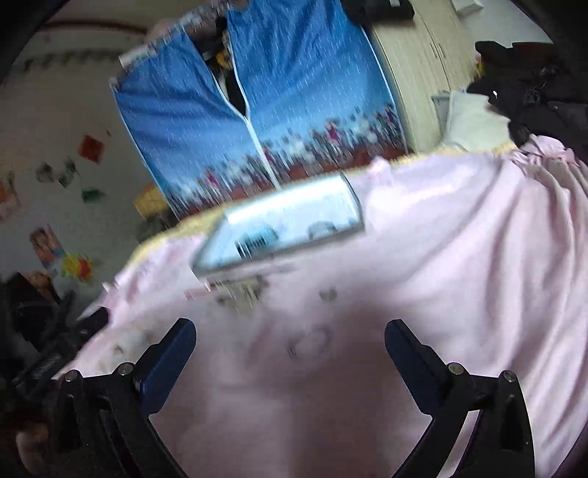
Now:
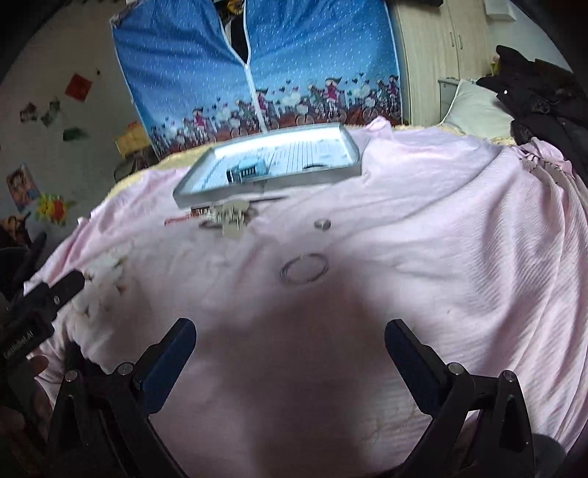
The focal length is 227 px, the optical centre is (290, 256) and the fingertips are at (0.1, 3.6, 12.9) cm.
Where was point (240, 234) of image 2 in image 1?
[253, 310]
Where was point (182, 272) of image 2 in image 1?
[201, 350]
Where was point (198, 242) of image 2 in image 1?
[215, 319]
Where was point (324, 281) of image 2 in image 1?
[329, 354]
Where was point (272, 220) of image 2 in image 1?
[282, 292]
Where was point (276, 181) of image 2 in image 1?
[285, 251]
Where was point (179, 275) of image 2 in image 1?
[198, 353]
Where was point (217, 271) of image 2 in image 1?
[232, 350]
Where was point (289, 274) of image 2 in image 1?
[297, 351]
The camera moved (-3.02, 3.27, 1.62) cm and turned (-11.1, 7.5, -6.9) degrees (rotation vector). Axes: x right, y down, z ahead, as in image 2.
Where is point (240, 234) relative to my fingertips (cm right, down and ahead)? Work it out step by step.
Match in image 1: (253, 310)
Lens distortion: too large to triangulate
Depth by eye ~ 25.8 cm
Right of the camera = (x - centre x) * depth / focal length = (240 - 290) * 25.8 / 227 = -5.7 cm
Down from the camera = (y - centre y) * depth / focal length = (234 - 256) * 25.8 / 227 = -2.5 cm
From the fingertips = (right, down, depth) - fingertips = (-5.7, -2.5, 25.8) - (0.1, 3.6, 12.9) = (-5.8, -6.1, 12.9) cm
Between the fingers? no
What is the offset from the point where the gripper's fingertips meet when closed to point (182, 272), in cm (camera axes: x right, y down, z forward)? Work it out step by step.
Match in image 1: (201, 350)
Lens distortion: too large to triangulate
Depth by eye ~ 22.3 cm
Right of the camera ~ -11.6 cm
Down from the camera ~ 1.7 cm
From the fingertips = (right, down, depth) - fingertips = (-11.6, 1.7, 22.3) - (0.1, 3.6, 12.9) = (-11.7, -1.9, 9.4) cm
Between the fingers? no
